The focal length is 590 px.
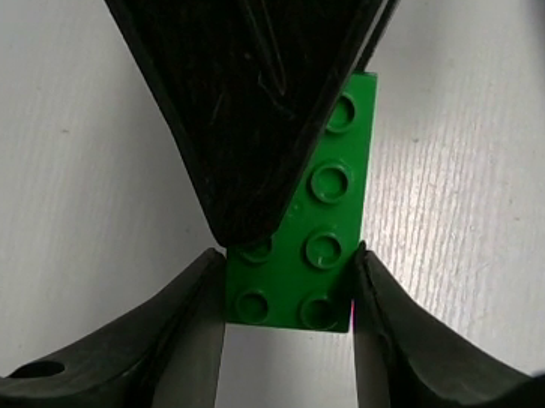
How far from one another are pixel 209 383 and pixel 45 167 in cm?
17.9

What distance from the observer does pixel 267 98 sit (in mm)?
107

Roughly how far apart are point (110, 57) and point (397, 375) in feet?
0.771

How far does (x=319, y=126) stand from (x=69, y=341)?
7.76 inches

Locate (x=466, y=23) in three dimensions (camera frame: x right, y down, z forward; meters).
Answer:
(0.092, -0.086, 0.272)

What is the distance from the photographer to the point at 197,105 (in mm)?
111

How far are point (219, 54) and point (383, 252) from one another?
0.569ft

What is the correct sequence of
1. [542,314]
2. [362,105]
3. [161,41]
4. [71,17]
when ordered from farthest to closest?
1. [71,17]
2. [542,314]
3. [362,105]
4. [161,41]

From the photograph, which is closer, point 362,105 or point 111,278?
point 362,105

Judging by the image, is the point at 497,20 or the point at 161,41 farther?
the point at 497,20

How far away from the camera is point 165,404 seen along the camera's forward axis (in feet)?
0.294

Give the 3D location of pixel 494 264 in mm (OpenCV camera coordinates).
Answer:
(101, 28, 259)

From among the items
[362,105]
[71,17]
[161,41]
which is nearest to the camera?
[161,41]

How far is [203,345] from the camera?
119 mm

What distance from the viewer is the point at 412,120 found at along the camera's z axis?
0.268 m

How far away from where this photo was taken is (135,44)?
10.9 cm

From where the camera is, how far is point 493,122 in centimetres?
26.7

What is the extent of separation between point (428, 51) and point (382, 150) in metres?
0.053

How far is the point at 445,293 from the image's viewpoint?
259mm

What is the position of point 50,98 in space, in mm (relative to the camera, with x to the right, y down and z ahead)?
(-101, -48, 276)

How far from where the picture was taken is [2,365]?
0.263 metres

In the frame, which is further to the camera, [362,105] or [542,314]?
[542,314]

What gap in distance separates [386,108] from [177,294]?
18.3 cm
